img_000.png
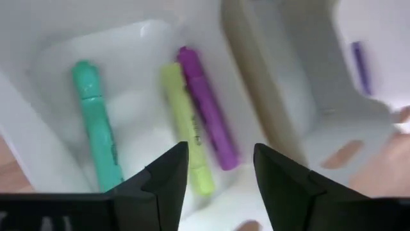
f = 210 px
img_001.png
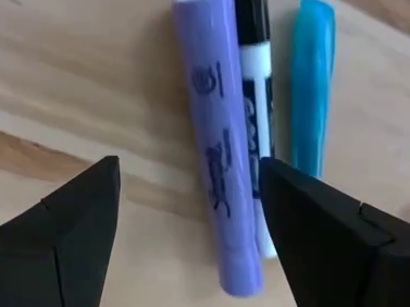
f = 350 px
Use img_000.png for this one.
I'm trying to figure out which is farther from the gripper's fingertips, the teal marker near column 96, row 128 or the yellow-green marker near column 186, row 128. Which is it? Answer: teal marker
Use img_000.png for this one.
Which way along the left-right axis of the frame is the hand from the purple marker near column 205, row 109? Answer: right
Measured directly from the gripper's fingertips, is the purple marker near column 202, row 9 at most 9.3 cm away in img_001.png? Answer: yes
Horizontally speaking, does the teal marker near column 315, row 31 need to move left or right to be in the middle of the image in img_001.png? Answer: left
